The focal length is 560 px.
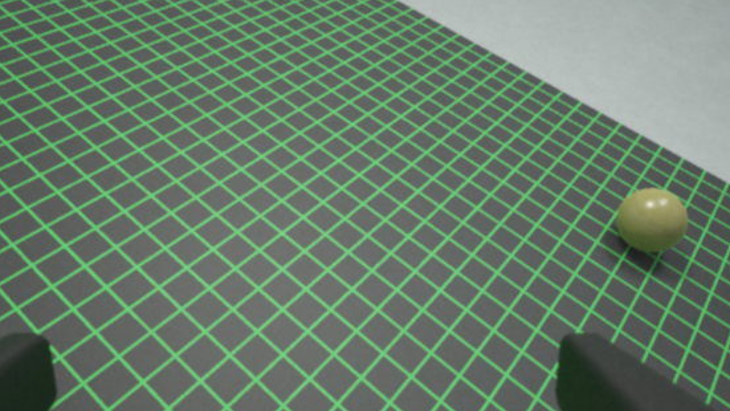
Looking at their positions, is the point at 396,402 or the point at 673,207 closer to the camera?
the point at 396,402

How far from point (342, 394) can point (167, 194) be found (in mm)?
154

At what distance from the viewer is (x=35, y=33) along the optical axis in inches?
15.93

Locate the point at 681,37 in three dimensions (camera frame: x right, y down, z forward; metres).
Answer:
(1.097, -0.581, 1.954)

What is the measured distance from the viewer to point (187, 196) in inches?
12.95

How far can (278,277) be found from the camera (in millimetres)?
303

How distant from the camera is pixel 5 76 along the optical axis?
370mm

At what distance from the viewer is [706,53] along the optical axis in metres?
1.91

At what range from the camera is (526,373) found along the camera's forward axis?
0.956ft

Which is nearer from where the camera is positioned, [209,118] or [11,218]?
[11,218]

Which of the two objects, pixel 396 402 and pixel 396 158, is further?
pixel 396 158

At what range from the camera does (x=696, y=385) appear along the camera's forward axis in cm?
30.5

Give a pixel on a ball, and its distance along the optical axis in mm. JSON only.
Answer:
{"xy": [652, 220], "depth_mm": 338}

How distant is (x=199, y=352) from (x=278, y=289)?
2.02 inches

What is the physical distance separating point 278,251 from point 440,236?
0.10 metres

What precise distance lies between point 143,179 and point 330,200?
11.2 cm

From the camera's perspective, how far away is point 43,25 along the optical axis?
41.2 centimetres

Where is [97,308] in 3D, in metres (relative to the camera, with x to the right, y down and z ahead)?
(-0.130, 0.050, 0.273)
